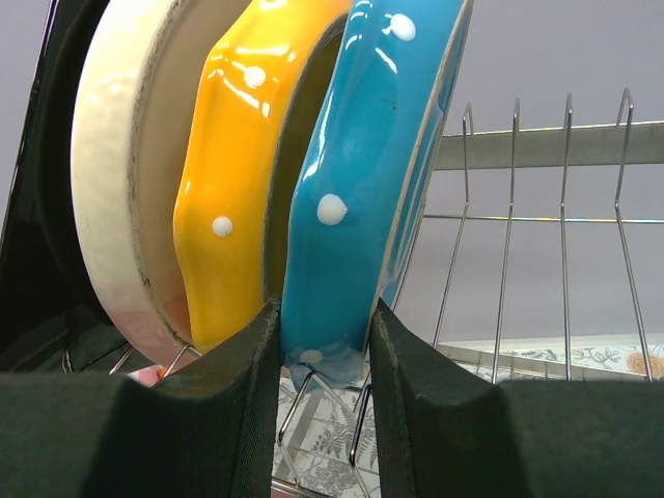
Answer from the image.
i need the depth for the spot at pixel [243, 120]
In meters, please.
~0.115 m

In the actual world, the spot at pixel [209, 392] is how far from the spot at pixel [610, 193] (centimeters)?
~47.8 cm

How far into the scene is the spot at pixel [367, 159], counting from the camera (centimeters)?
~10.1 cm

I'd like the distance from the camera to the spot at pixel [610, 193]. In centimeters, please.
~41.9 cm

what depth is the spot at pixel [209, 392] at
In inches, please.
~2.6 in

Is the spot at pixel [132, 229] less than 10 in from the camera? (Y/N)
Y

